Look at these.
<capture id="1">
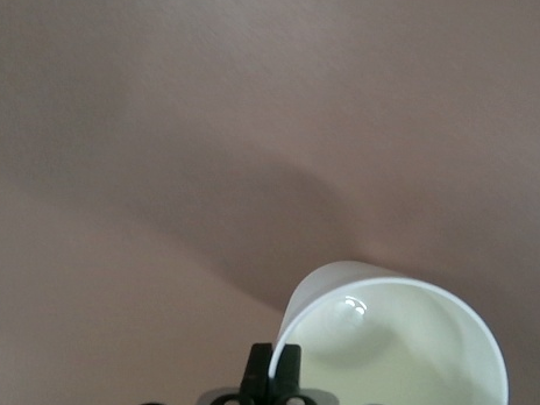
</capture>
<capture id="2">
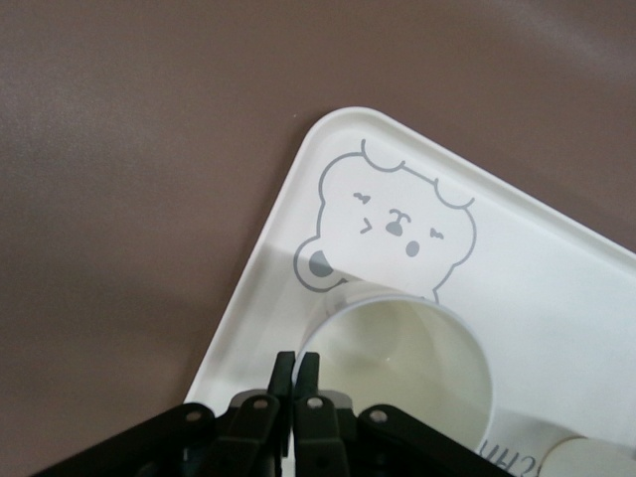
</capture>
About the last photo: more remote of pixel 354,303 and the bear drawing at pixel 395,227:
The bear drawing at pixel 395,227
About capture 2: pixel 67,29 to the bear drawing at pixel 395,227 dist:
7.8 in
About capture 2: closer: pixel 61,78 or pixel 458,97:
Pixel 61,78
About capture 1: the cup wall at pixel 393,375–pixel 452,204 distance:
3.5 in
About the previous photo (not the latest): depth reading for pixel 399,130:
8.7 in
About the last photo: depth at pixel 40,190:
7.6 in
